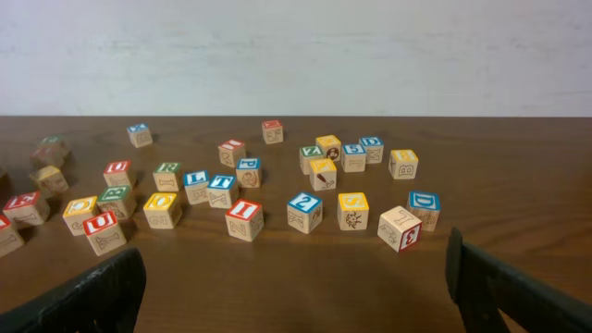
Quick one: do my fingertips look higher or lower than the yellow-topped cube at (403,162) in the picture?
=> lower
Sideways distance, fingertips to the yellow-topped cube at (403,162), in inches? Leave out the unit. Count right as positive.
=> 5.8
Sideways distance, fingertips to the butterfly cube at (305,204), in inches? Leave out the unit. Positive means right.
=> 0.5
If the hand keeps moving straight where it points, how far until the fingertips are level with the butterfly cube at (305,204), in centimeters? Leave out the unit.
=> 21.0
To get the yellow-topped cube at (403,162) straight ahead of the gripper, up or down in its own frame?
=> down
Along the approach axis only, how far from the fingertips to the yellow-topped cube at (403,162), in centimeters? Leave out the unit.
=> 29.7
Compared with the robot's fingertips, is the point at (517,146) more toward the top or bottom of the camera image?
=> top
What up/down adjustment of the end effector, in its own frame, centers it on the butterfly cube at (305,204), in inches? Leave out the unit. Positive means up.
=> -4.1
